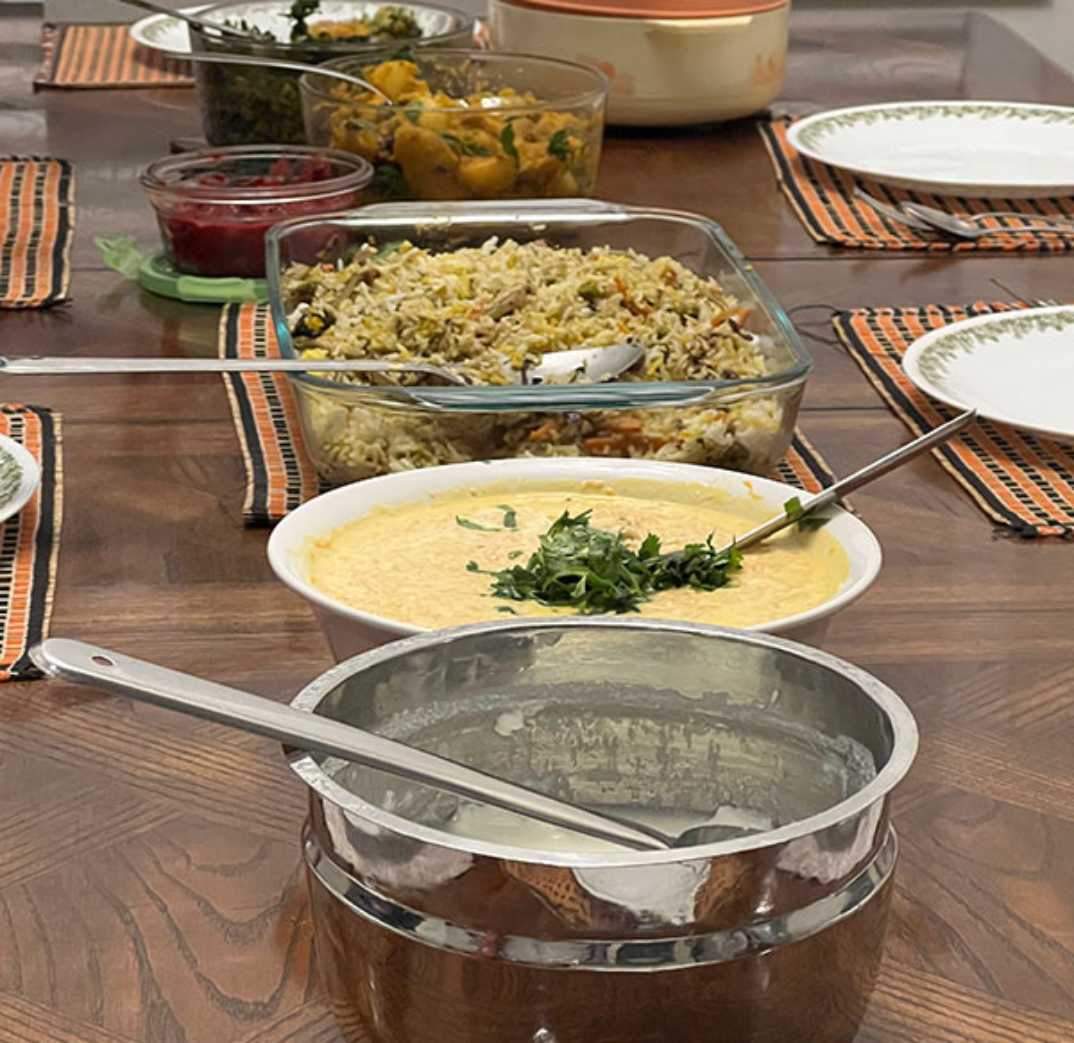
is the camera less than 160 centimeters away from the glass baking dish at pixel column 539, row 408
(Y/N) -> Y
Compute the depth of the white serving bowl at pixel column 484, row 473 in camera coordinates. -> 123.6 centimeters
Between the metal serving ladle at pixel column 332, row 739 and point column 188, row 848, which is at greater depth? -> Point column 188, row 848
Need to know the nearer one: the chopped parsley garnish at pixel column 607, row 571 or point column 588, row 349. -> The chopped parsley garnish at pixel column 607, row 571
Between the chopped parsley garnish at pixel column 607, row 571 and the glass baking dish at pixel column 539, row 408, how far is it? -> 17.0 centimeters
